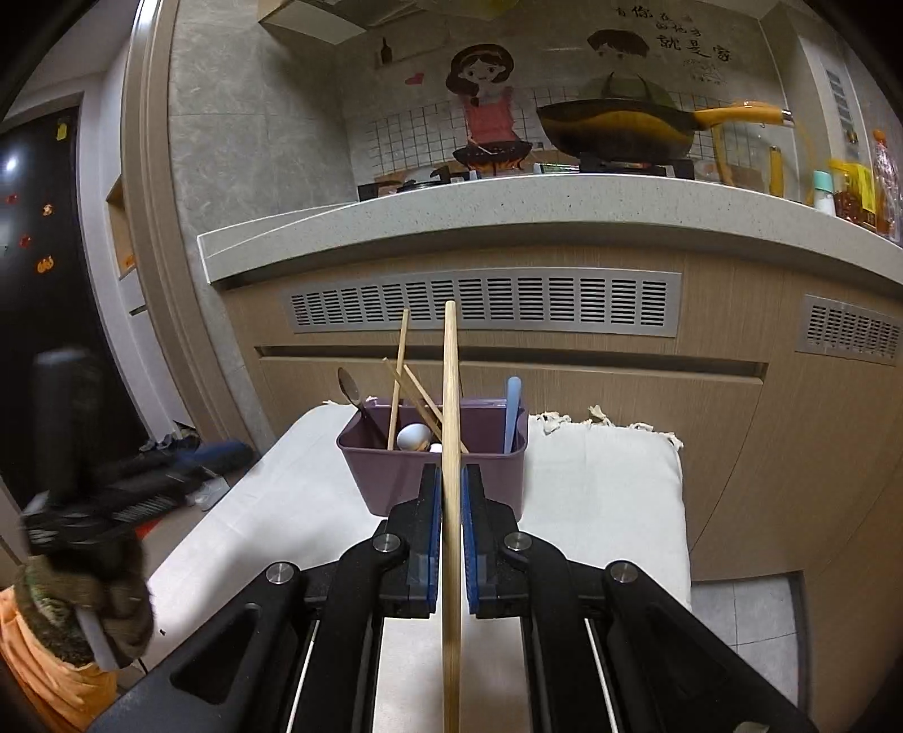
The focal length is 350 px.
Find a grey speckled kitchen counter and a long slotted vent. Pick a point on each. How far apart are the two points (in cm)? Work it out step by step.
Grey speckled kitchen counter: at (508, 209), depth: about 33.8 cm
Long slotted vent: at (486, 305), depth: about 43.0 cm
Difference in the image plane: about 9.1 cm
Depth difference = 43.0 - 33.8 = 9.2 cm
Straight-line distance = sqrt(difference in the image plane^2 + depth difference^2) = sqrt(9.1^2 + 9.2^2) = 12.9 cm
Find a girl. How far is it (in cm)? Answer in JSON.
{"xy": [489, 96], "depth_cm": 70.2}
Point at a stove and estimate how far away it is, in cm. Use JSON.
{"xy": [632, 164], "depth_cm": 44.0}
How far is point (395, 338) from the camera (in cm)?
50.6
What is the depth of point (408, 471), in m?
0.327
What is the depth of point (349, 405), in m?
0.603
